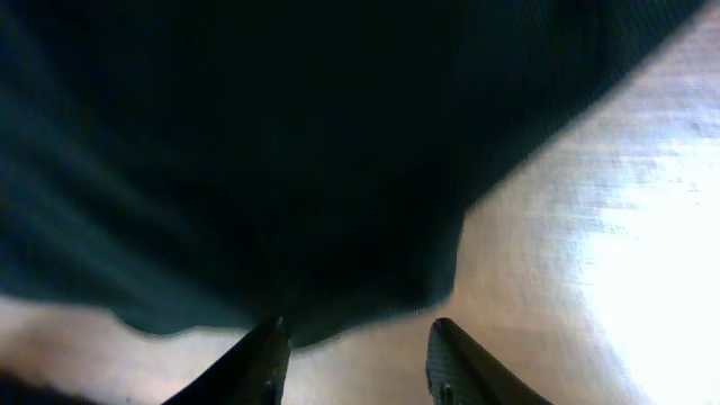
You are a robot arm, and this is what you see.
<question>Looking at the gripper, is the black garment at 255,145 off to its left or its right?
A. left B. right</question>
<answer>A</answer>
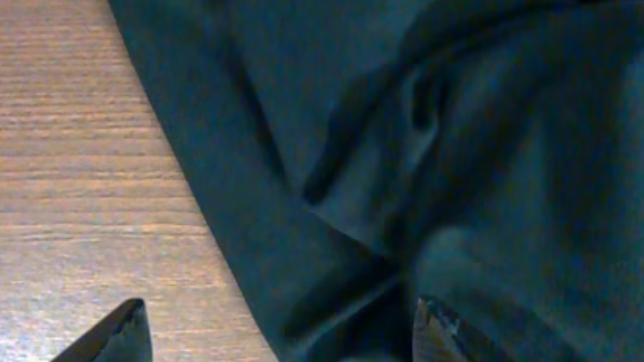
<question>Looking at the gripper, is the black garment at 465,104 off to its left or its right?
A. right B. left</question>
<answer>A</answer>
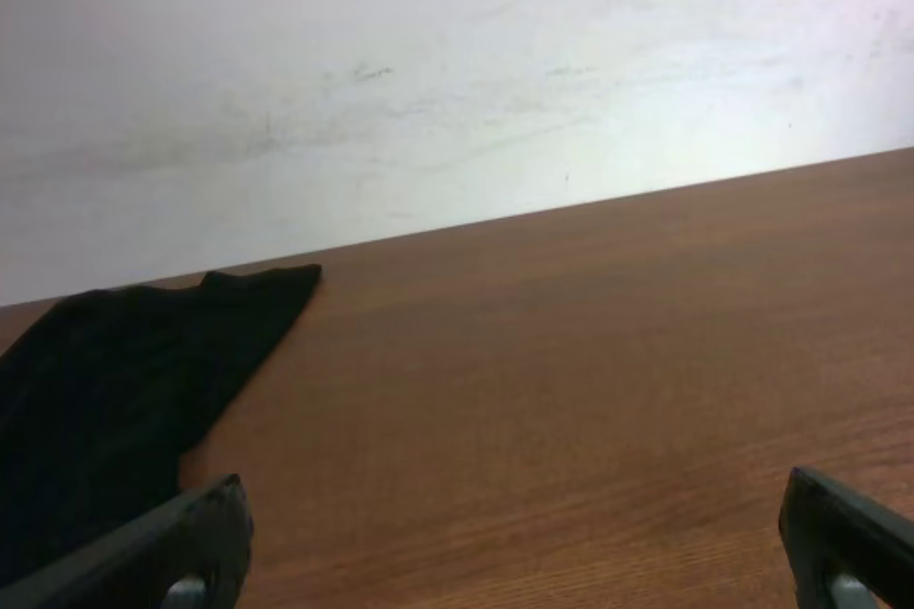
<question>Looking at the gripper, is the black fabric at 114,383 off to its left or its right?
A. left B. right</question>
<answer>A</answer>
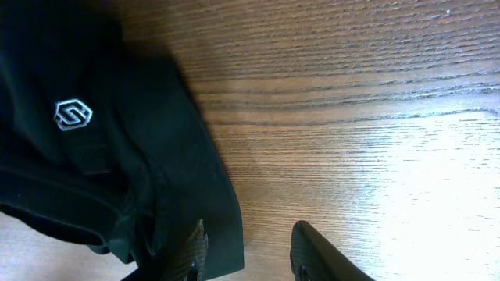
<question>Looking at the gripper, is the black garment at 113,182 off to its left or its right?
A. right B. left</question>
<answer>B</answer>
